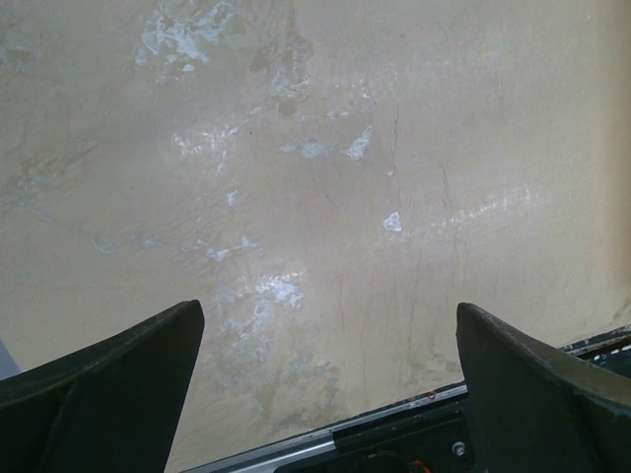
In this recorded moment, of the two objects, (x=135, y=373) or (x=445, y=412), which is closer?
(x=135, y=373)

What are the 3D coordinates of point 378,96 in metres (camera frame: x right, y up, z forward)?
(0.049, 0.109, 0.328)

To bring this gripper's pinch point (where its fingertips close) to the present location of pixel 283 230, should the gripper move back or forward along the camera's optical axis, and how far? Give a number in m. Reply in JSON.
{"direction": "forward", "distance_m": 0.207}

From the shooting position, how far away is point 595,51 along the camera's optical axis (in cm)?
32.7

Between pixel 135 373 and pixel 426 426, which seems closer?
pixel 135 373

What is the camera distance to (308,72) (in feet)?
1.051

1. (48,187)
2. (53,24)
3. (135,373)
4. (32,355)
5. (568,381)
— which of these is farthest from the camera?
(32,355)

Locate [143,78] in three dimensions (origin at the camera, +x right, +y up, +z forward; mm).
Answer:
(-123, 114, 316)

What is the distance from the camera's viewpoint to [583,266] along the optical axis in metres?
0.383

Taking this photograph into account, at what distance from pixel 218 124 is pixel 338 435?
309 millimetres

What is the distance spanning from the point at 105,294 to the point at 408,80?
30.0cm

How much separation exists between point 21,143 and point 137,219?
3.71 inches

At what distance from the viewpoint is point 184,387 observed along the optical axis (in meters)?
0.136

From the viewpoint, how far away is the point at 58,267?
1.159 feet

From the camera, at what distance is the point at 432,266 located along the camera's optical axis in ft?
1.225

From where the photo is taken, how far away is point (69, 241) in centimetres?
34.7

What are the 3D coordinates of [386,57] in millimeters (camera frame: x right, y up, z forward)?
(55, 136, 320)

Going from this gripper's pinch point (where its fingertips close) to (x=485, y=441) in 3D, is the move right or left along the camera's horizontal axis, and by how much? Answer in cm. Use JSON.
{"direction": "right", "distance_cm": 4.2}

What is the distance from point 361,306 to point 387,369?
0.237 feet

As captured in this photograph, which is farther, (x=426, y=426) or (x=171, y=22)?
(x=426, y=426)

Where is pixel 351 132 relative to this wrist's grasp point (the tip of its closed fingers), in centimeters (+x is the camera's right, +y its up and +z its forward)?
(2.5, 10.7, 18.7)

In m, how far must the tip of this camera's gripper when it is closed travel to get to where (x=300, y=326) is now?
0.241

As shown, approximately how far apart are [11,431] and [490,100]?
35.5cm

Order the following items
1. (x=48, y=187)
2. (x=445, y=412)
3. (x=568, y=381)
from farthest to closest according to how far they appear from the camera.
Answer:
(x=445, y=412)
(x=48, y=187)
(x=568, y=381)

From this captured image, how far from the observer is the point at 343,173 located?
0.345m

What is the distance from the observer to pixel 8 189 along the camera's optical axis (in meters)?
0.334

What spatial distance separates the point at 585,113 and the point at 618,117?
32 millimetres
